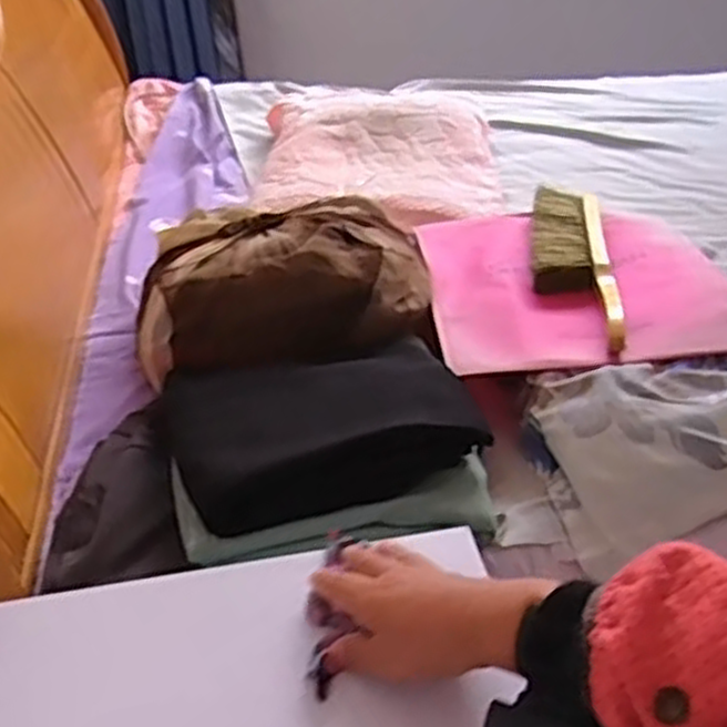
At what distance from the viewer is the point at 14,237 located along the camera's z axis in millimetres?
1007

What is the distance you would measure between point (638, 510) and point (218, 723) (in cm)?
42.2

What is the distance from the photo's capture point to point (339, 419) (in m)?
0.730

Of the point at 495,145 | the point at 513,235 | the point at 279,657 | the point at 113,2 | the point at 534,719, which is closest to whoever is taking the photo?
the point at 534,719

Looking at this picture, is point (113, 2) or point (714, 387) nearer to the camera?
point (714, 387)

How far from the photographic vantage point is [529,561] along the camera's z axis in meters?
0.733

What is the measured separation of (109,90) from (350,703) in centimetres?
145.7

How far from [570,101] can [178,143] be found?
0.950 m

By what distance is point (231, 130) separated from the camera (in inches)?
68.28

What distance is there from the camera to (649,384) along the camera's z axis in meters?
0.830

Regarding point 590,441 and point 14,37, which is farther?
point 14,37

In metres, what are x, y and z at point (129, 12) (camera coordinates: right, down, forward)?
(-0.574, -0.866, 2.357)

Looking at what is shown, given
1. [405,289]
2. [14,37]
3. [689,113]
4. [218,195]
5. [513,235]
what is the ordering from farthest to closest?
[689,113] > [218,195] > [14,37] > [513,235] > [405,289]

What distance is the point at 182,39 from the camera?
2374 mm

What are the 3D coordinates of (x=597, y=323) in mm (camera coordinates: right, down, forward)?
(244, -42, 906)

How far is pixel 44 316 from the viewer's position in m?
1.006

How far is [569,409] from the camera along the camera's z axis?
80.5cm

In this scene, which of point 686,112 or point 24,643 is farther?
point 686,112

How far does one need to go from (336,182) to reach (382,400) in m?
0.684

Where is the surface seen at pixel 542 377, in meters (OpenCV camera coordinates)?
(0.173, 0.013, 0.842)

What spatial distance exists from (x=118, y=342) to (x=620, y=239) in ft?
2.024

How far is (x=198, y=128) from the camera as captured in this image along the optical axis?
1648mm

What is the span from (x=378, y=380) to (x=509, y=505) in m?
0.163
